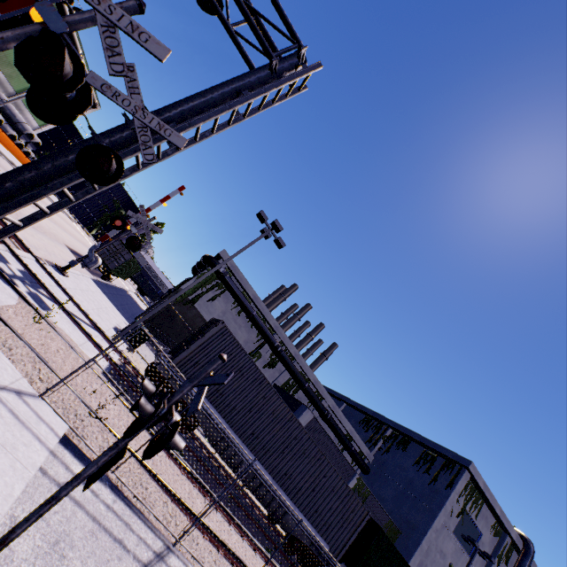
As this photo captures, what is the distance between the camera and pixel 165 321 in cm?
2741

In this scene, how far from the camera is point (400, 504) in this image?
1141 inches

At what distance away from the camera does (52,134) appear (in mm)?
63312

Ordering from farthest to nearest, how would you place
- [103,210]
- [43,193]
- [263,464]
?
[103,210] → [263,464] → [43,193]

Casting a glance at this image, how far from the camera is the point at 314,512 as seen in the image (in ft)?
42.7

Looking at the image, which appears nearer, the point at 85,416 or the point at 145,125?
the point at 145,125

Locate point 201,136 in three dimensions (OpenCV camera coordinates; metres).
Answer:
(-1.89, -3.39, 6.55)

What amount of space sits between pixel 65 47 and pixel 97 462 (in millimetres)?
4776

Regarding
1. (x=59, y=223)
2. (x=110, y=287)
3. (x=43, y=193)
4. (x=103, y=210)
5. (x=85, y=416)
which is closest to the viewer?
(x=43, y=193)

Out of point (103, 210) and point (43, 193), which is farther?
point (103, 210)

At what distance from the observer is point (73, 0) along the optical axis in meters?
14.1

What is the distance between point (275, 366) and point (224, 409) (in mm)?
19968

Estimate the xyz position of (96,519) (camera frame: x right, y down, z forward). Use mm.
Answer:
(-3052, 3845, 4617)

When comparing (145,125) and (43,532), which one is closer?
(43,532)

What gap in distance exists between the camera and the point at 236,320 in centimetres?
3016

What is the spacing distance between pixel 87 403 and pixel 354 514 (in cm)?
1389

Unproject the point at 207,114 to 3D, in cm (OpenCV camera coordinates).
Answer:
(-156, -348, 585)

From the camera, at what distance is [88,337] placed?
1014cm

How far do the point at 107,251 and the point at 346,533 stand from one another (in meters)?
26.7

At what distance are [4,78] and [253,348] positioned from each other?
4584cm

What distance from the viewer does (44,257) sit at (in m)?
14.2

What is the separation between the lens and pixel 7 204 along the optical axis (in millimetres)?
4488

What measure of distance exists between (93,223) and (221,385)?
6911 cm
